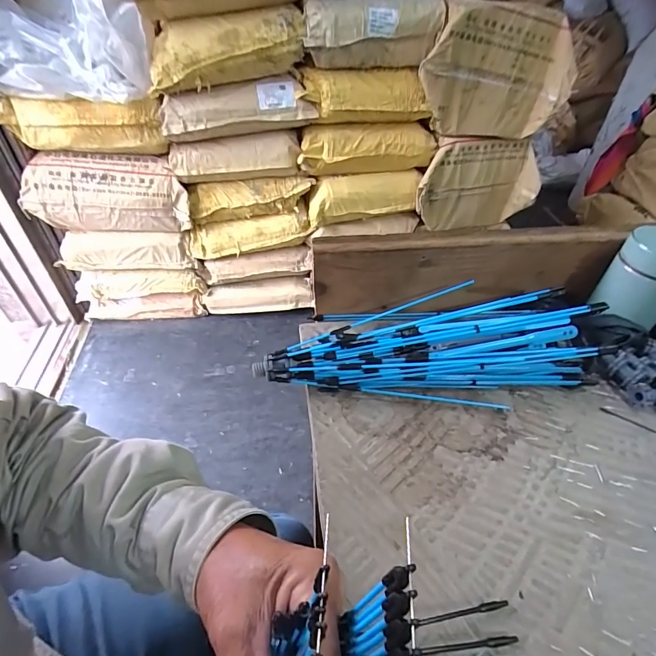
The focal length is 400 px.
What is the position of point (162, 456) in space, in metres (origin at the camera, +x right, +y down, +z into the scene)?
(-0.113, 0.087, 0.272)

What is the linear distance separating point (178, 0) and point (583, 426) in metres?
1.127

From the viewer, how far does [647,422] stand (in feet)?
1.189

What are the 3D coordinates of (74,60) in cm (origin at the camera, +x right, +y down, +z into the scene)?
(-61.3, -64.8, 96.6)

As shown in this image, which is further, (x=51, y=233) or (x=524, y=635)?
(x=51, y=233)

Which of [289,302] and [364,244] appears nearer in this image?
[364,244]

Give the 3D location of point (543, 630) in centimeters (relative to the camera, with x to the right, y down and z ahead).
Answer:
(13.5, 18.9, 24.9)

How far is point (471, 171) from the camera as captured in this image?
4.223ft

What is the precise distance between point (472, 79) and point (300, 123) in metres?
0.486

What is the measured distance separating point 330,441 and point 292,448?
0.862 metres

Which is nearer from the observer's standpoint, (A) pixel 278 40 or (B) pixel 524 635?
(B) pixel 524 635

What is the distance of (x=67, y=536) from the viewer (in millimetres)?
262

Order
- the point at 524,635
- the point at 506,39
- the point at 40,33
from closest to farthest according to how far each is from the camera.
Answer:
the point at 524,635 → the point at 40,33 → the point at 506,39

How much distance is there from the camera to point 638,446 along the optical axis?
0.345m

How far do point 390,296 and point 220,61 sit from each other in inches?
35.10

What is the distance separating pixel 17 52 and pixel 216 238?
64.1 centimetres

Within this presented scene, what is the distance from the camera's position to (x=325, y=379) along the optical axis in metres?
0.363

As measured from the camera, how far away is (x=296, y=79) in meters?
1.110

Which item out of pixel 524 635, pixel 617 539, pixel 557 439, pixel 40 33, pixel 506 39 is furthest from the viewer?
pixel 506 39

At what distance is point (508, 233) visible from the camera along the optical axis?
0.407 metres

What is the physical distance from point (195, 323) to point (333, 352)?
1228 millimetres

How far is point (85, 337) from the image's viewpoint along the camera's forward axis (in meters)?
1.412

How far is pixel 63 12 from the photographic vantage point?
3.300 ft
